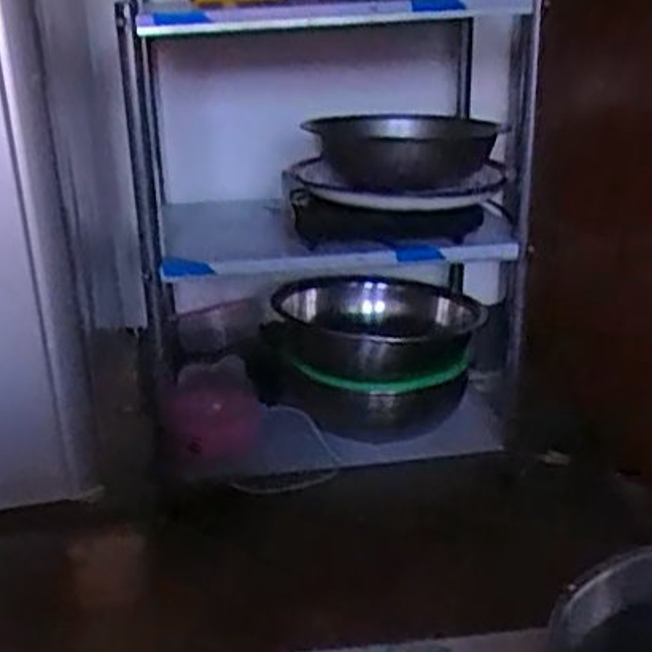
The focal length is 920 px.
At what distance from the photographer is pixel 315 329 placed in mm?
1527

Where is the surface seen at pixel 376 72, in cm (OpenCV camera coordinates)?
(7.8, -39.5, 144.1)

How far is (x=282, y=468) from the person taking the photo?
1.50 meters

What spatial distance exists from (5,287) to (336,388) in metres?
0.62

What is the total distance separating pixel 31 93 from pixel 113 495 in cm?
57.6

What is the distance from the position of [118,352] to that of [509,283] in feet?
2.23

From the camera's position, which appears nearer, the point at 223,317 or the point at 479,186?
the point at 479,186

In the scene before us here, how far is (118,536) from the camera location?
1292 mm

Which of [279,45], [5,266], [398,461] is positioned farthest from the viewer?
[398,461]

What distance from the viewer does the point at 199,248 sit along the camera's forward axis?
1485 mm

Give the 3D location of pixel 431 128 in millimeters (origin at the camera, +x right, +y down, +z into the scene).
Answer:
(189, -353, 1650)

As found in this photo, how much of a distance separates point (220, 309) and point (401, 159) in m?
0.48

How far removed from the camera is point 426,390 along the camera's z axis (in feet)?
4.83

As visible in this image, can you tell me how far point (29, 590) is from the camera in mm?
1253

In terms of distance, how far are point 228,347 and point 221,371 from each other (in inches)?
6.31

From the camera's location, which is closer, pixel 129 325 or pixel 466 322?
pixel 129 325

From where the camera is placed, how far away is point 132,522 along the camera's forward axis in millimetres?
1296

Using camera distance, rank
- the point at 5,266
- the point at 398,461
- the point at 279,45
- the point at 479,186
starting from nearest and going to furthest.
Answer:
the point at 5,266 → the point at 279,45 → the point at 479,186 → the point at 398,461

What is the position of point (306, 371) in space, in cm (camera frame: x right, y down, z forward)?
(-3.4, 7.8, 156.2)

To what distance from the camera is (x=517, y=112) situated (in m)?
1.41

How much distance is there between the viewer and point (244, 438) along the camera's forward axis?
4.887 ft

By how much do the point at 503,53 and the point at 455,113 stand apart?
20.2 cm

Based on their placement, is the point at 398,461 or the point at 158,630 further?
the point at 398,461
